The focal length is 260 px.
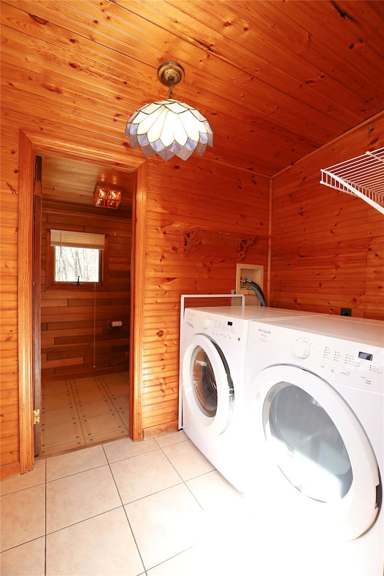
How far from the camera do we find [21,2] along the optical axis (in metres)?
1.11

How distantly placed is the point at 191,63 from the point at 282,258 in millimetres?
1697

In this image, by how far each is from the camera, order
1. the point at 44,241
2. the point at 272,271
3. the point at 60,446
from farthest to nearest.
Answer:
the point at 44,241 > the point at 272,271 > the point at 60,446

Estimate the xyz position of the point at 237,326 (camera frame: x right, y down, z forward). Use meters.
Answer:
(0.26, 0.22, 1.47)

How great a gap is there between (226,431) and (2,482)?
4.69ft

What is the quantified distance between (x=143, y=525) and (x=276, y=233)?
2437 millimetres

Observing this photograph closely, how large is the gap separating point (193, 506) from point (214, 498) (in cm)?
14

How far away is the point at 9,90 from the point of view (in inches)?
60.3

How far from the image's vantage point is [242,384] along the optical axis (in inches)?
56.4

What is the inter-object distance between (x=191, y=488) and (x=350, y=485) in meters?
1.00

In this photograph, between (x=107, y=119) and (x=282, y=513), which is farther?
(x=107, y=119)

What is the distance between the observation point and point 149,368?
6.82ft

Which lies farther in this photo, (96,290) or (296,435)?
(96,290)

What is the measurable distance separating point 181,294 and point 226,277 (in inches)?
20.3

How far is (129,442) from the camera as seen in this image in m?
2.03

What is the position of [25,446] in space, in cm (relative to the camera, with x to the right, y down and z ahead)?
(-109, 104, 170)

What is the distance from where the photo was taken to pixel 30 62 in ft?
4.51

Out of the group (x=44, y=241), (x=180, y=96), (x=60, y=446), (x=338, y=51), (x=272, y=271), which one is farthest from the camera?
(x=44, y=241)

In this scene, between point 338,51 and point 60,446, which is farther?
point 60,446

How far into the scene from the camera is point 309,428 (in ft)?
3.66

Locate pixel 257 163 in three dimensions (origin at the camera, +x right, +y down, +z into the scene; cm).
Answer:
(61, -115, 240)

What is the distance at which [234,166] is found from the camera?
7.91 feet

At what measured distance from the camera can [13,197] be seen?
5.37 feet
